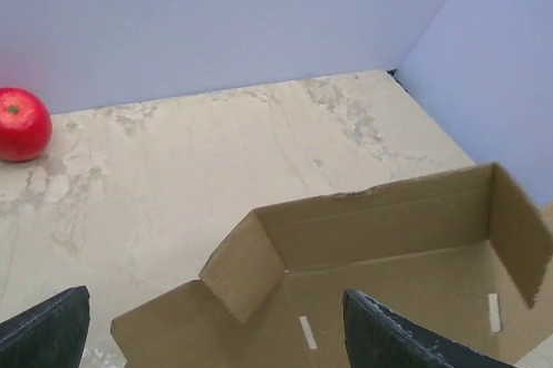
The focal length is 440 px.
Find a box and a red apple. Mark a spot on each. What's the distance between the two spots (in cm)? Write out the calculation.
Box: pixel (457, 241), depth ≈ 21.0 cm
Red apple: pixel (13, 124), depth ≈ 44.8 cm
Offset in the image plane ≈ 35.8 cm
Depth offset = 44.8 − 21.0 = 23.8 cm
Distance = √(offset in the image plane² + depth offset²) = √(35.8² + 23.8²) = 43.0 cm
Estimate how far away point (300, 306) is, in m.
0.255
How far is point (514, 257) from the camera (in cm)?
18.1
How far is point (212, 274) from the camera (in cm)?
20.5
